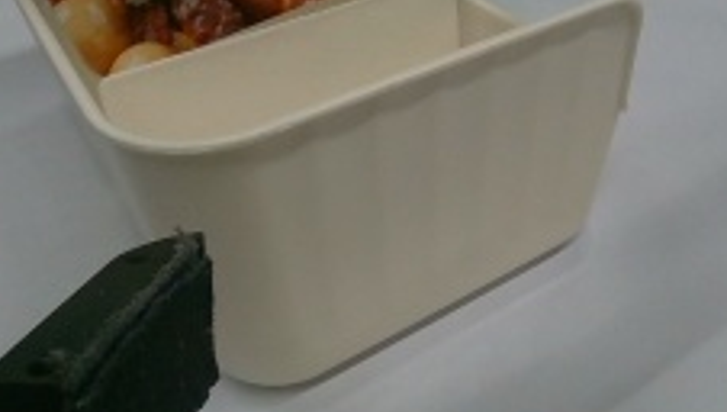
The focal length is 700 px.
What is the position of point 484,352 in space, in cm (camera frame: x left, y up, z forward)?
(-3.6, -4.3, 20.3)

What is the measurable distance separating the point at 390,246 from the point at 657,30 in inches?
9.23

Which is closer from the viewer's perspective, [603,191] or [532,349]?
[532,349]

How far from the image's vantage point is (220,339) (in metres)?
0.181

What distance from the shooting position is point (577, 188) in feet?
0.666

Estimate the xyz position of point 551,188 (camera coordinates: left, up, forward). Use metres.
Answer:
(-0.054, 0.005, 0.195)

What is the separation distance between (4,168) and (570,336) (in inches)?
9.19

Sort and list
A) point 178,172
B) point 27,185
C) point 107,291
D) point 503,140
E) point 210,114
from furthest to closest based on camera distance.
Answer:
point 27,185
point 210,114
point 503,140
point 178,172
point 107,291

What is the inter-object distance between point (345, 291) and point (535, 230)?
0.065 meters

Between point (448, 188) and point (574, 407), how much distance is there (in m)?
0.072

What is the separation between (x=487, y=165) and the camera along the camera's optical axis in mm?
173

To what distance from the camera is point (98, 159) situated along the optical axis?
295 mm

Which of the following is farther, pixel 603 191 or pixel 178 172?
pixel 603 191

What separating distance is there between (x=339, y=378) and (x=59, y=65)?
0.357ft

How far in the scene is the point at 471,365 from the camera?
0.656 ft

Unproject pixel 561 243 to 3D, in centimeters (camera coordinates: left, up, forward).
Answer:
(-6.3, -1.2, 21.8)

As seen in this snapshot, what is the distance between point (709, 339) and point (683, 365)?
1.3cm

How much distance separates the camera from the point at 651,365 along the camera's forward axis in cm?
19.3

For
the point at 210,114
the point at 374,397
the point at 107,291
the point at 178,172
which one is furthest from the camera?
the point at 210,114

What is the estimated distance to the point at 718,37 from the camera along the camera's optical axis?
32.5 cm

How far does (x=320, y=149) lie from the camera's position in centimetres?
14.1

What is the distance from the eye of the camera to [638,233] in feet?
0.764

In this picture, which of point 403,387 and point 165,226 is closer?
point 165,226
